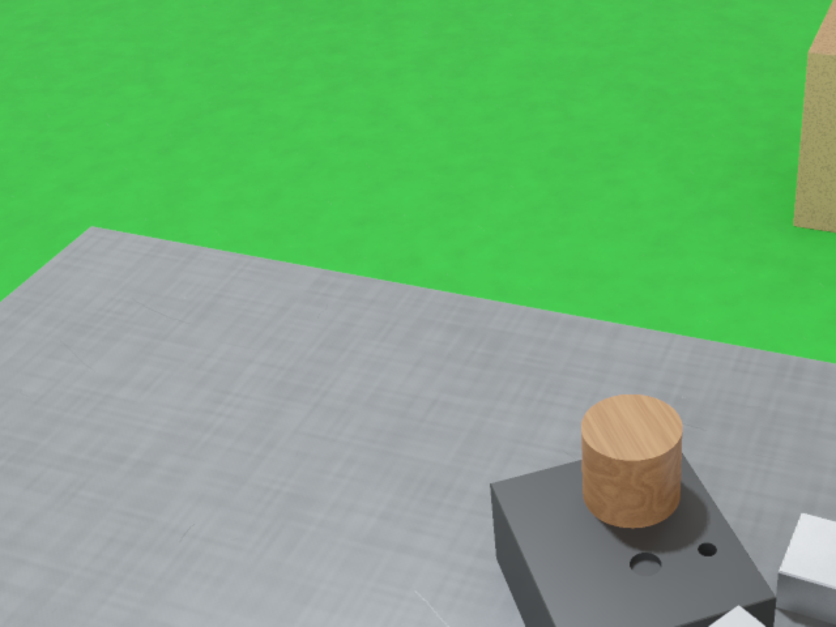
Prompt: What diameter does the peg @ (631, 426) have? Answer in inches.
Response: Around 1.7 in.

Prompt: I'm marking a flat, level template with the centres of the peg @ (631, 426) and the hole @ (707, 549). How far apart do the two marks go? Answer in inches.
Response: Around 1.9 in.

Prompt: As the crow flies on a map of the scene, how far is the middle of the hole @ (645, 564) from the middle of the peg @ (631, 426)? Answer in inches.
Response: Around 1.7 in.

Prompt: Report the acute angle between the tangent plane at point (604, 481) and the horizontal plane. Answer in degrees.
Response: Around 90°.

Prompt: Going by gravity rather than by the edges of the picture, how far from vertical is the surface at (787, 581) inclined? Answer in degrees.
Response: Around 1°.

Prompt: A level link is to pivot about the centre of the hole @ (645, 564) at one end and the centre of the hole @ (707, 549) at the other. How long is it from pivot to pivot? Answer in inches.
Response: Around 1.1 in.

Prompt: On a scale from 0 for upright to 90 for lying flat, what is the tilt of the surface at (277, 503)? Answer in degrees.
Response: Around 90°.

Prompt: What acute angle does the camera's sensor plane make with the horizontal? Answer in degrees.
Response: Around 55°.

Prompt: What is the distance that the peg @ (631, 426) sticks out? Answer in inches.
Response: Around 1.6 in.

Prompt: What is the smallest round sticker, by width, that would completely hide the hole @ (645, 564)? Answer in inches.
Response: Around 0.5 in.

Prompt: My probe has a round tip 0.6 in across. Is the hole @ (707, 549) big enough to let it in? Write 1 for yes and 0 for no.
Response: 0

